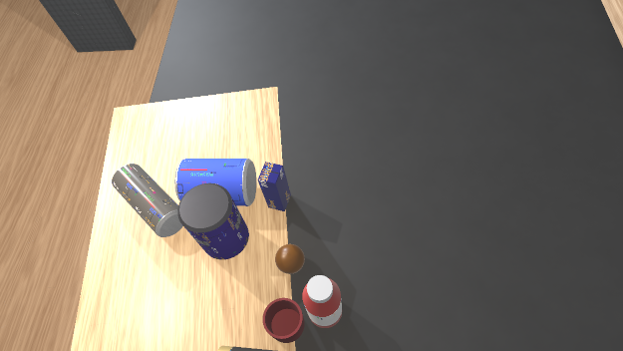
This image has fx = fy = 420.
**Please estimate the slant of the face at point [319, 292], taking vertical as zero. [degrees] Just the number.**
90

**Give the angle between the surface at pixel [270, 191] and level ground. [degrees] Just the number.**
90

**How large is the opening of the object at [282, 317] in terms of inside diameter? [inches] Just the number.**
1.8

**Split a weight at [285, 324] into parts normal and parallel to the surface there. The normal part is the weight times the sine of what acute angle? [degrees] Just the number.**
90

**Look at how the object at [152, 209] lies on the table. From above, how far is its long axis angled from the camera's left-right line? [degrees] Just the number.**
45

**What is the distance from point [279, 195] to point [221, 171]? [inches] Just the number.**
3.7

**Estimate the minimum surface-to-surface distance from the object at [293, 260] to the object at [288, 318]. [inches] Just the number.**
1.6

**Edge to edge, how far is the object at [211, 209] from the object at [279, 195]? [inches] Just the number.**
1.7

